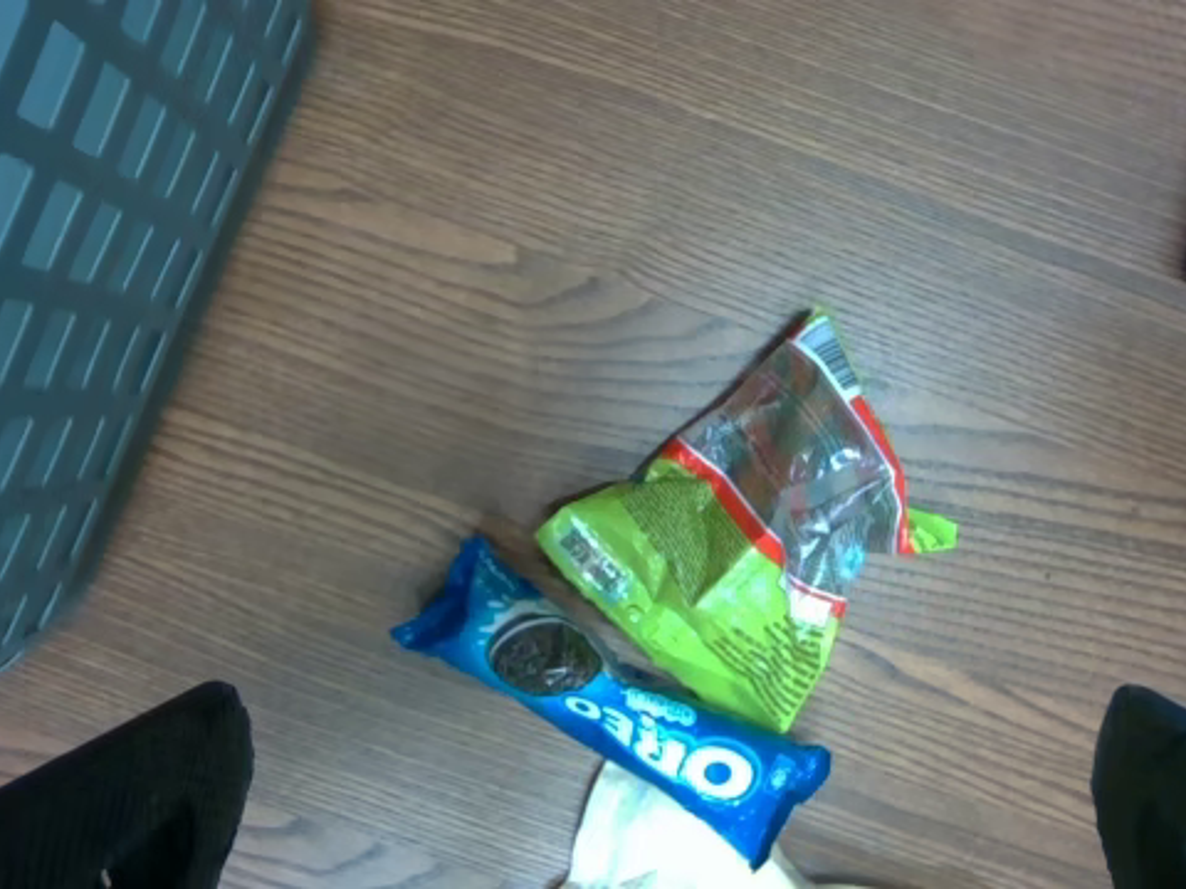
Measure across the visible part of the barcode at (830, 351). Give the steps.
Real span ≈ 3.4 cm
Edge pixels: (808, 326), (859, 383)
Span in the image = √((859 − 808)² + (383 − 326)²) = 76 px
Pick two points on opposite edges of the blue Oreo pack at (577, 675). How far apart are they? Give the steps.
Real span ≈ 17.9 cm
Edge pixels: (442, 590), (790, 808)
Span in the image = √((790 − 442)² + (808 − 590)²) = 411 px
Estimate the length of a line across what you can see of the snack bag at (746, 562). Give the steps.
Real span ≈ 13.9 cm
Edge pixels: (640, 645), (891, 449)
Span in the image = √((891 − 640)² + (645 − 449)²) = 318 px
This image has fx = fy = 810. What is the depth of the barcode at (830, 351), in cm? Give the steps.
Depth = focal length × real span / span in the image = 810 × 3.4 / 76 = 36.2 cm
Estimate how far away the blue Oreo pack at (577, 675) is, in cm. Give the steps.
Depth = focal length × real span / span in the image = 810 × 17.9 / 411 = 35.3 cm
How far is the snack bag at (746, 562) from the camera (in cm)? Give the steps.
Depth = focal length × real span / span in the image = 810 × 13.9 / 318 = 35.4 cm
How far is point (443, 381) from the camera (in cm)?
37.4
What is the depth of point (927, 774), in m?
0.387
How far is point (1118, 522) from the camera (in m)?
0.392
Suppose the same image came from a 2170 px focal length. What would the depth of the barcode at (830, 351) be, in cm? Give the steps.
Depth = focal length × real span / span in the image = 2170 × 3.4 / 76 = 97.1 cm
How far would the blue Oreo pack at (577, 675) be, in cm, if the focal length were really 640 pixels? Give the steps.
Depth = focal length × real span / span in the image = 640 × 17.9 / 411 = 27.9 cm
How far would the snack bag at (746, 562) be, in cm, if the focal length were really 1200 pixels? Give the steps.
Depth = focal length × real span / span in the image = 1200 × 13.9 / 318 = 52.5 cm
